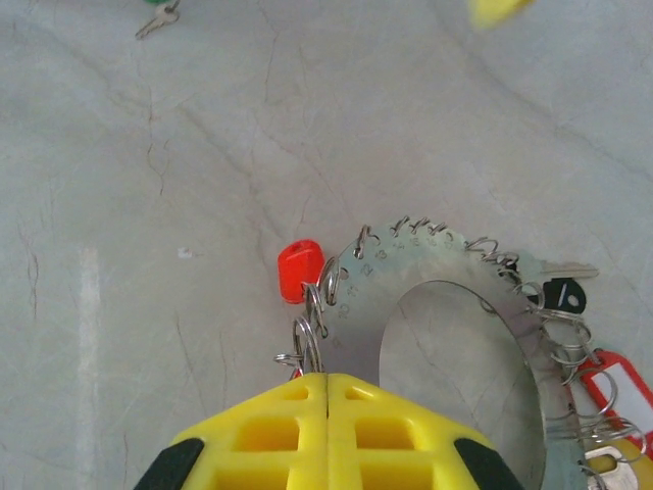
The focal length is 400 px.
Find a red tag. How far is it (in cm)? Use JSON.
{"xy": [300, 262], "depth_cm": 18.2}
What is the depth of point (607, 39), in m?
0.29
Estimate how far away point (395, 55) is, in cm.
26.4
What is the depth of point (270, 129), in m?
0.23
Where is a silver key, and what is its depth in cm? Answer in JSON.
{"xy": [619, 474], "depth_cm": 16.4}
